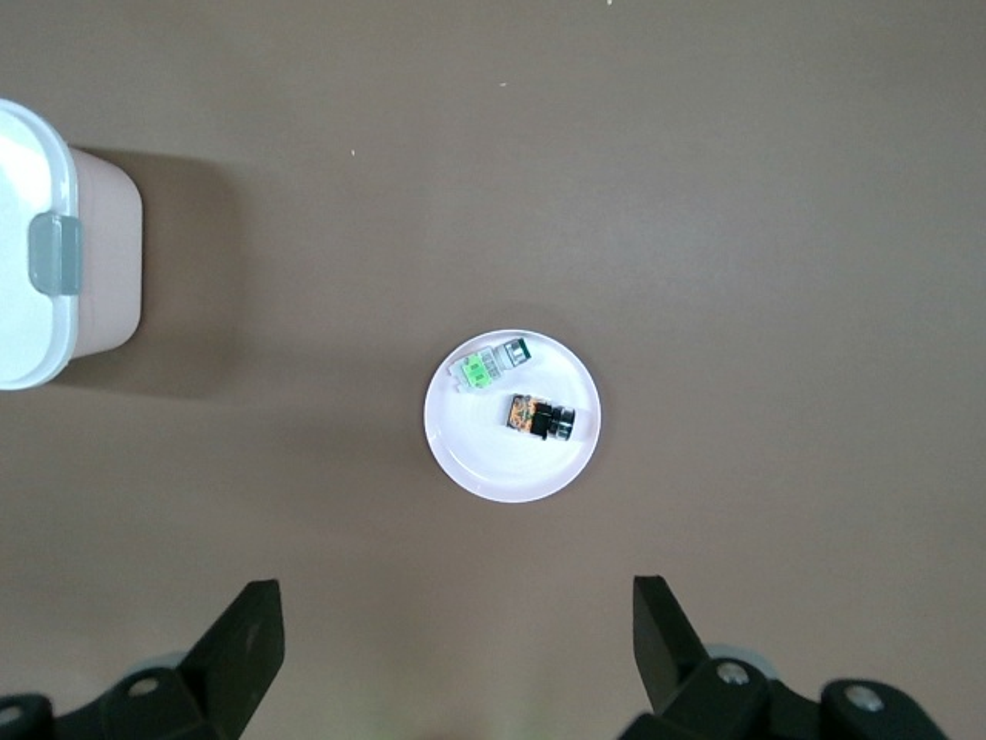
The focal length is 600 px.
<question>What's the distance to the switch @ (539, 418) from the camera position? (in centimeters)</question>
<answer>Somewhere near 62.6 centimeters.</answer>
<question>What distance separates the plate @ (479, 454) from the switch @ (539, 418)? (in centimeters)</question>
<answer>The distance is about 7.8 centimeters.</answer>
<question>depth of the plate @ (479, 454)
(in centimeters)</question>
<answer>Roughly 64.7 centimeters from the viewpoint.</answer>
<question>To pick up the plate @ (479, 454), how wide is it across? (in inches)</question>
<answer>My estimate is 7.3 inches.</answer>
